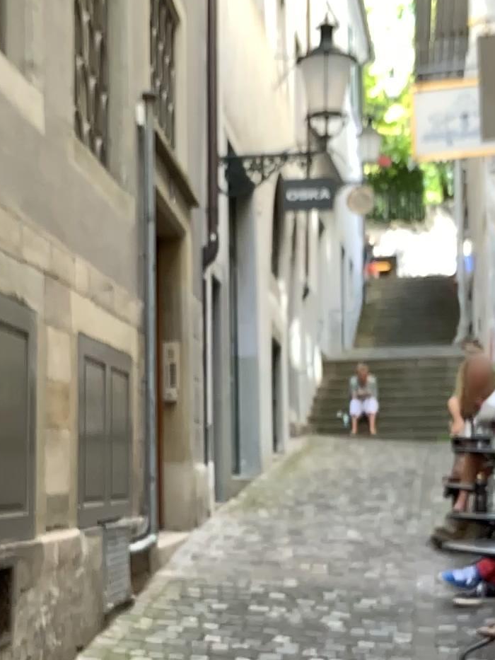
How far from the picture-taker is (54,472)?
460 centimetres

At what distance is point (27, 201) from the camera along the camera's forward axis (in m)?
4.40

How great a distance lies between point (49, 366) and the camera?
4546 millimetres

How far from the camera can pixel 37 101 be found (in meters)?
4.55
